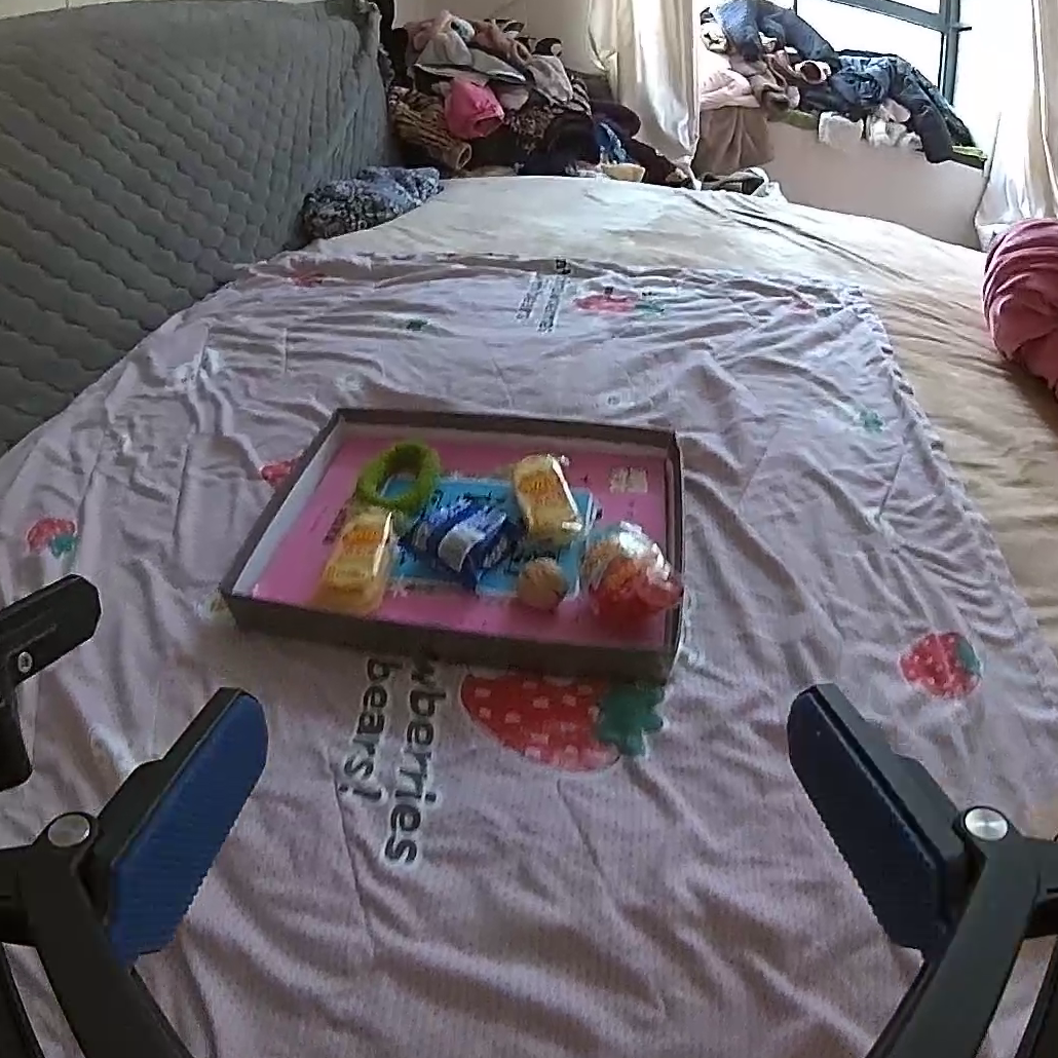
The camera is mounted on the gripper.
Wider than 9.3 centimetres? I mean the blue snack packet.
no

Between the blue snack packet and the red-orange snack at (631,581), which is further from where the shot was taken?
the blue snack packet

Please check if the red-orange snack at (631,581)'s width goes beyond 10 centimetres.
no

how far the red-orange snack at (631,581) from the blue snack packet at (465,535)
around 12.2 centimetres

